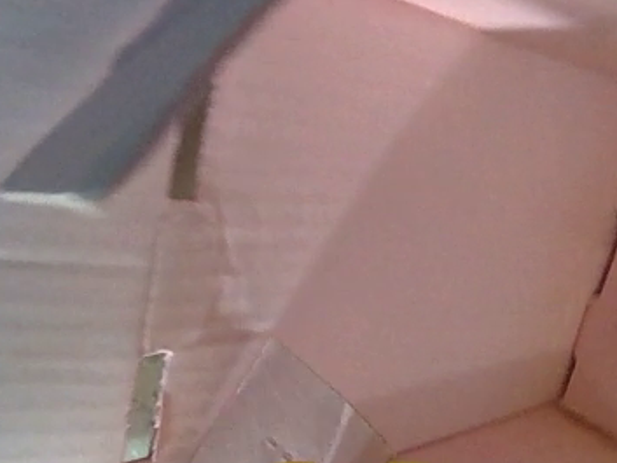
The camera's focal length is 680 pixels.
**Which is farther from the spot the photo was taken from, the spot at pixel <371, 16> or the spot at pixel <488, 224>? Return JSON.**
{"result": "spot at pixel <488, 224>"}

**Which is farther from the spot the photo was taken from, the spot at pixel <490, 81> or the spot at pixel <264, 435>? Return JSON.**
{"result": "spot at pixel <490, 81>"}

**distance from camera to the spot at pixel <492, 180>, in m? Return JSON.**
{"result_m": 0.161}

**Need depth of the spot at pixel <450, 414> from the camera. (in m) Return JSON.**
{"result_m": 0.180}

